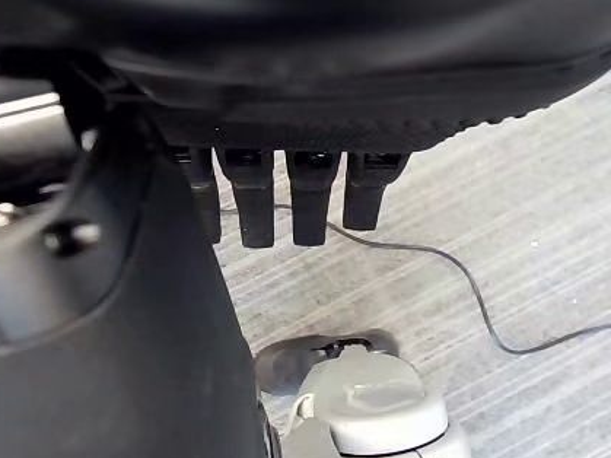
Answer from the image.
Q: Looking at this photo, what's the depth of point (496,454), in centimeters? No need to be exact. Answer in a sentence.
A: The distance from the camera to point (496,454) is 60 centimeters.
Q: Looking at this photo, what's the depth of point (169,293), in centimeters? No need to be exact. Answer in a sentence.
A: The distance from the camera to point (169,293) is 6 centimeters.
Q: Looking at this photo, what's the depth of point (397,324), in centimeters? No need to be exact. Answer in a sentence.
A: The distance from the camera to point (397,324) is 62 centimeters.
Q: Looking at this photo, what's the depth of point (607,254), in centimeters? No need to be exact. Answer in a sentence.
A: The distance from the camera to point (607,254) is 62 centimeters.
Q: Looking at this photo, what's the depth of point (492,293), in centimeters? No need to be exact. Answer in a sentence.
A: The distance from the camera to point (492,293) is 62 centimeters.
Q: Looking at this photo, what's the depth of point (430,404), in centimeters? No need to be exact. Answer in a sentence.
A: The distance from the camera to point (430,404) is 28 centimeters.
